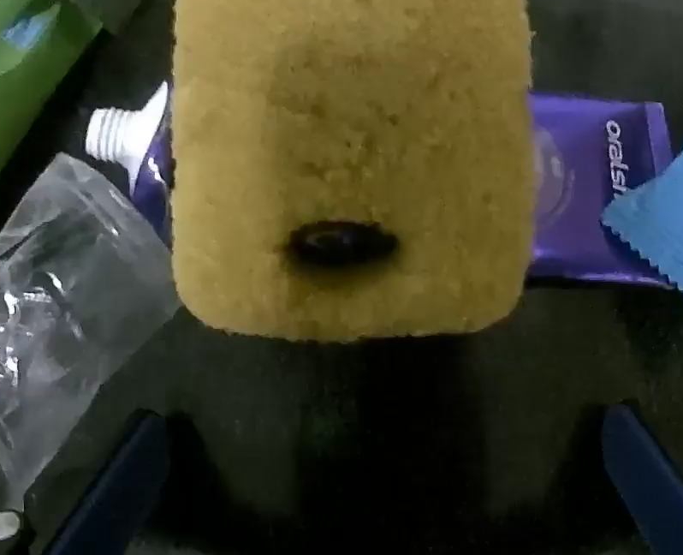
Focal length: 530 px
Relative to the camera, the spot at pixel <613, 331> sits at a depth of 3.8 inches.
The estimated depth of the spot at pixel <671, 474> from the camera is 2.8 inches.
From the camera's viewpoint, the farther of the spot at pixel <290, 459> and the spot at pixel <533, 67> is the spot at pixel <533, 67>.
